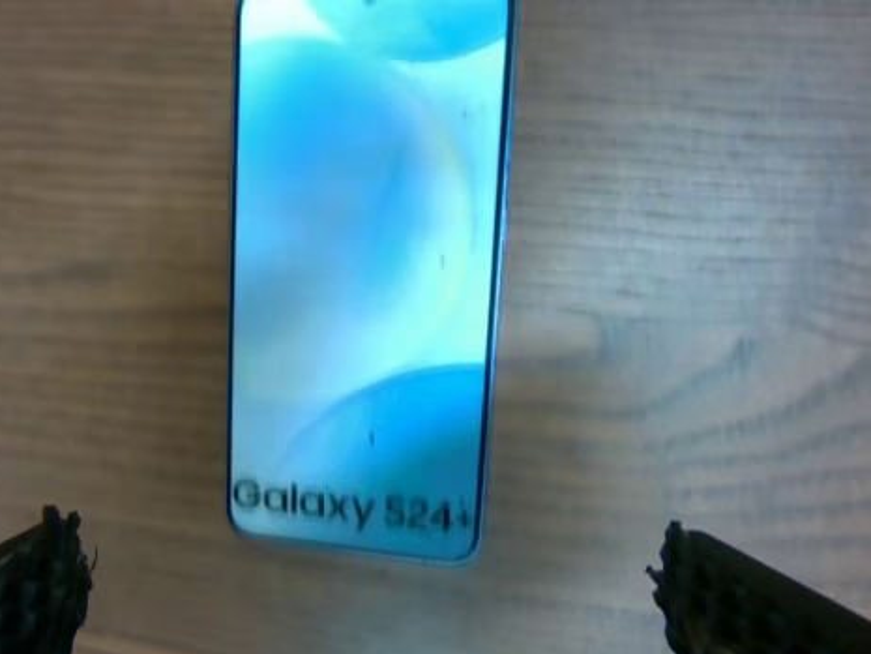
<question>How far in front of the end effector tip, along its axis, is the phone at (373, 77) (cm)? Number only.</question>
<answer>10.5</answer>
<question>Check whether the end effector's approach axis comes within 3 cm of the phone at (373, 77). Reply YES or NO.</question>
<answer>NO.</answer>
